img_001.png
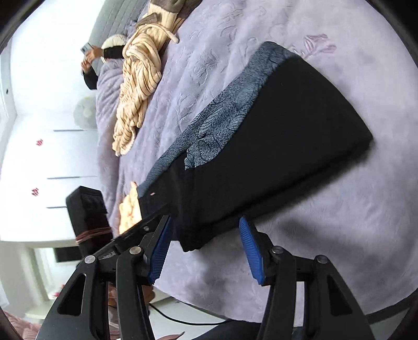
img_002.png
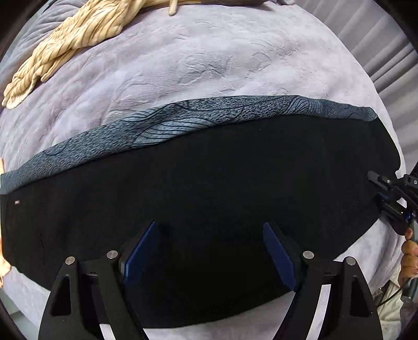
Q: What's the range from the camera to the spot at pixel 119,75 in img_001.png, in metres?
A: 0.790 m
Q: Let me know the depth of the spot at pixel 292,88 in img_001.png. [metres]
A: 0.129 m
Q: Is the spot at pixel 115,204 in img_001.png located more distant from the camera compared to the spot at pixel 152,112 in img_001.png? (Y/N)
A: Y
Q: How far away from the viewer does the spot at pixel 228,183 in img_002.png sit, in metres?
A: 0.126 m
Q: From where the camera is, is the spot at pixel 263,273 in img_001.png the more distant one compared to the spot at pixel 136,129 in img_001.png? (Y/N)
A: N
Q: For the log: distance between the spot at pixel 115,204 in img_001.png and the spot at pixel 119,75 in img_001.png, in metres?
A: 0.842 m
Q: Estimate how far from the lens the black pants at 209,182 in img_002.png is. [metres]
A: 0.125 m
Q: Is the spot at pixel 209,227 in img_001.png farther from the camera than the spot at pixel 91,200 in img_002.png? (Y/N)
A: Y
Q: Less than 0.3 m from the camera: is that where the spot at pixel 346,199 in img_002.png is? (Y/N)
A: Y
